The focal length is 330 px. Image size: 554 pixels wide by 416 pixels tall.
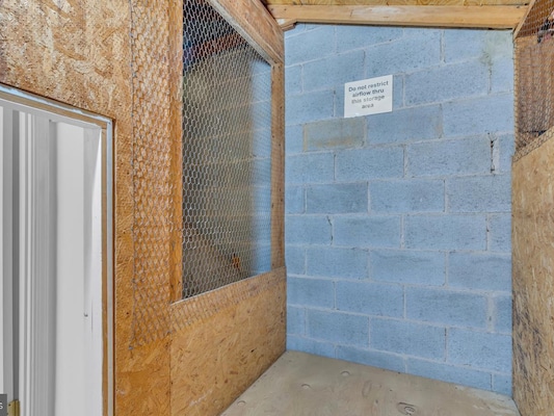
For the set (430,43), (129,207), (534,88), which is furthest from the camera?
(430,43)

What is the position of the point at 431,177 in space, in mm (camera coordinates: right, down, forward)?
(857, -170, 1816)

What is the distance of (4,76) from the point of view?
2.39 feet

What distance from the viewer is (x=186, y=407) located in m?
1.29

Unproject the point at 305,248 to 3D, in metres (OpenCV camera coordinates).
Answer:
(0.18, 0.26, 2.13)

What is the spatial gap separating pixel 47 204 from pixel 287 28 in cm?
180

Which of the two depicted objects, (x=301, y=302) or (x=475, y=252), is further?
(x=301, y=302)

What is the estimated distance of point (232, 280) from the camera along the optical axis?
68.4 inches

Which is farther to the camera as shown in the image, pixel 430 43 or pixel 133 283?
pixel 430 43

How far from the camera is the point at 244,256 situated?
75.3 inches

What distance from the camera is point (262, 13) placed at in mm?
1907

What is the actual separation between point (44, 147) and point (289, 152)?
1387mm

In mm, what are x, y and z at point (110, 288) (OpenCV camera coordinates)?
(-511, 247, 991)

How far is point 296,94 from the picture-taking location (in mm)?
2170

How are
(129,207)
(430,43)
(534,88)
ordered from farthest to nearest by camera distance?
(430,43) > (534,88) > (129,207)

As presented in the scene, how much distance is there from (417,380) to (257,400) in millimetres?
894

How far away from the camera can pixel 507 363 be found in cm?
166

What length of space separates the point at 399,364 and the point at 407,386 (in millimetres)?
156

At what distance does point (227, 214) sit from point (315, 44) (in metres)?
1.25

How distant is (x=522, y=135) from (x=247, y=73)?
4.90 ft

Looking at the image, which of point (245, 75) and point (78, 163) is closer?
point (78, 163)

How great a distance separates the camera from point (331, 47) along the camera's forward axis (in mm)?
2058

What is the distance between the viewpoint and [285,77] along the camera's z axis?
2.20 metres
